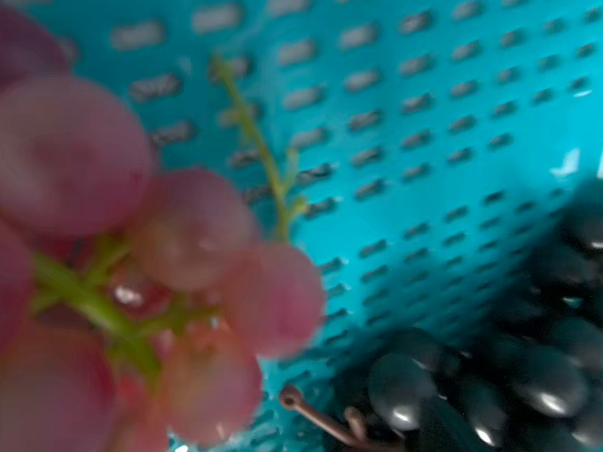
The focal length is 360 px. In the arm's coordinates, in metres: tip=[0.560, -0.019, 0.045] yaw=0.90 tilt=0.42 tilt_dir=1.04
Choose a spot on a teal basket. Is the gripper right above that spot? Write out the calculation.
Teal basket: at (484, 48)
Spot straight below the gripper: (259, 367)
Offset right in the picture ≈ 0.061 m
Offset up in the picture ≈ 0.082 m
Picture right, in the arm's axes = (cos(yaw), sin(yaw)) = (cos(0.90), sin(0.90)) = (0.622, 0.783)
Picture up, in the arm's axes = (-sin(yaw), cos(yaw)) = (-0.783, 0.622)
Move = offset right * picture right + offset up * picture up = 0.061 * (0.622, 0.783) + 0.082 * (-0.783, 0.622) = (-0.026, 0.099) m
New position = tip + move = (0.560, -0.019) + (-0.026, 0.099) = (0.534, 0.080) m
Distance to move = sqrt((-0.026)^2 + 0.099^2) = 0.102 m
Lined up (within 0.02 m)? 0.102 >= 0.02, so no
